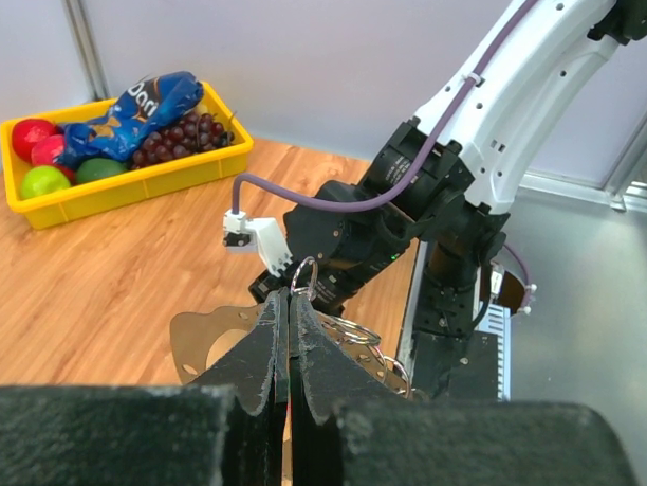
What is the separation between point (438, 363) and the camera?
0.548 metres

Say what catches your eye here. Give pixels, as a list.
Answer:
- keyring [303,277]

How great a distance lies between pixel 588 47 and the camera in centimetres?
42.0

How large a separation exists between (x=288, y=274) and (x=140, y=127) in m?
0.439

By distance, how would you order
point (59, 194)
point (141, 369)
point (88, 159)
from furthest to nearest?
point (88, 159)
point (59, 194)
point (141, 369)

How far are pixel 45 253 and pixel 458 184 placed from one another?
1.846 ft

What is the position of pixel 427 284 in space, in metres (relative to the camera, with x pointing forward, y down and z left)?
(0.621, 0.055, -0.138)

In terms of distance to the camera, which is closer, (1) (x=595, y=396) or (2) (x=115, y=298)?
(1) (x=595, y=396)

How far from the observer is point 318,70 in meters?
0.816

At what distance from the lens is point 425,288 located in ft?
2.027

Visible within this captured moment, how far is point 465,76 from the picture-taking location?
0.395 metres

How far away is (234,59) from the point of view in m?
0.846

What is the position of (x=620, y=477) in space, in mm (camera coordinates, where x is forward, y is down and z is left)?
(32, 16, -20)

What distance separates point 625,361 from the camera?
573 mm

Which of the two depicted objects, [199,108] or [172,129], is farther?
[199,108]

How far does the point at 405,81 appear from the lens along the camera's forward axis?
78.7 cm

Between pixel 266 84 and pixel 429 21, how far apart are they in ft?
1.011

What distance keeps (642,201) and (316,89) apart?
588 mm
